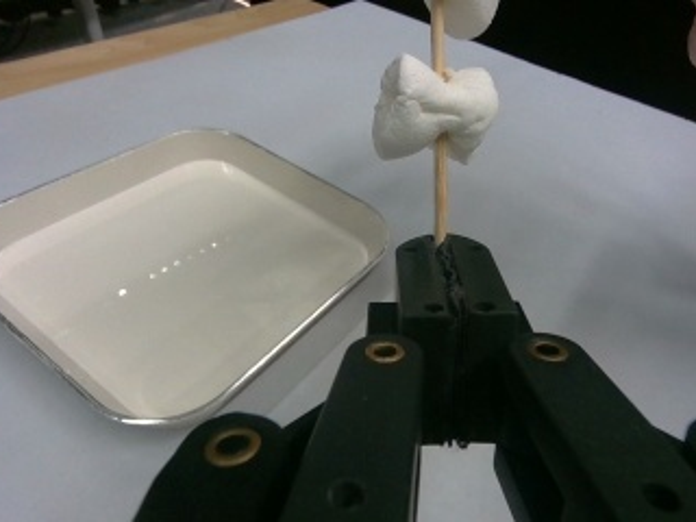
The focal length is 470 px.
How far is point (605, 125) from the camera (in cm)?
40.9
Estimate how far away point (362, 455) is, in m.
0.05
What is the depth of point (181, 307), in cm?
20.7
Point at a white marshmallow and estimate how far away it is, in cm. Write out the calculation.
Position in the image: (427, 107)
Endpoints: (378, 103), (489, 123)
Apparent size = sqrt((489 - 378)**2 + (123 - 103)**2) = 113 px
True size ~ 2.8 cm
Depth = focal length * true size / apparent size = 470 * 2.8 / 113 = 11.6 cm
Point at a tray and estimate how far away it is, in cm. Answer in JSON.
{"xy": [157, 266], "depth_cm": 22.2}
